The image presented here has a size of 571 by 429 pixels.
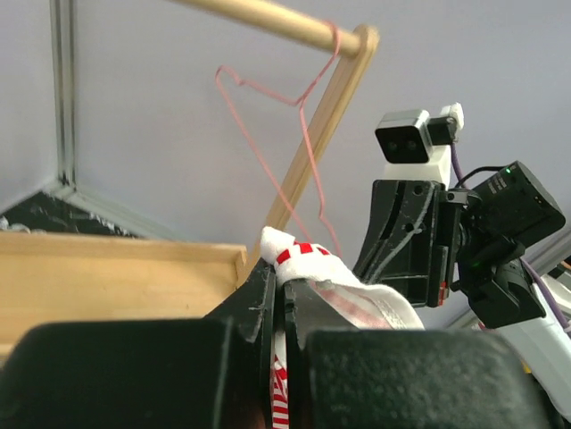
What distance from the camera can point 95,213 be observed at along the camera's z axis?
81.4 cm

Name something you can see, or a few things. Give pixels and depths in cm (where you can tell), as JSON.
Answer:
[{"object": "wooden pole", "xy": [268, 18], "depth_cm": 37.5}, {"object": "thin pink wire hanger", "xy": [285, 134]}]

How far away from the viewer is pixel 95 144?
79.7 cm

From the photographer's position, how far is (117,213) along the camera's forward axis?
84.9cm

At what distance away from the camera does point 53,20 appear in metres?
0.627

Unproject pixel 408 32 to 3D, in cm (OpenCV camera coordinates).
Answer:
(19.4, -29.6, 55.1)

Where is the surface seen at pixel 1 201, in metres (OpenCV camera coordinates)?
(-0.590, -0.033, 0.710)

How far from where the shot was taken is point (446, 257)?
29.0cm

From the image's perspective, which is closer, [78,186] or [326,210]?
[326,210]

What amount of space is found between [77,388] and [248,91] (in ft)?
2.222

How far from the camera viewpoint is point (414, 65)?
0.577m

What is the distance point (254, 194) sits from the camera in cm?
79.3

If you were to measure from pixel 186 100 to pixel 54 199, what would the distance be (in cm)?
39.7

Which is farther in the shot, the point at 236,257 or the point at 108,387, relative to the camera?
the point at 236,257

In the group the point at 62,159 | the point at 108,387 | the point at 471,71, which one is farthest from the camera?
the point at 62,159

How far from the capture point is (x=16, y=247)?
65.0cm

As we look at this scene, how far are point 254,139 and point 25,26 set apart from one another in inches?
17.02

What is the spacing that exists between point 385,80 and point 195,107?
0.369m
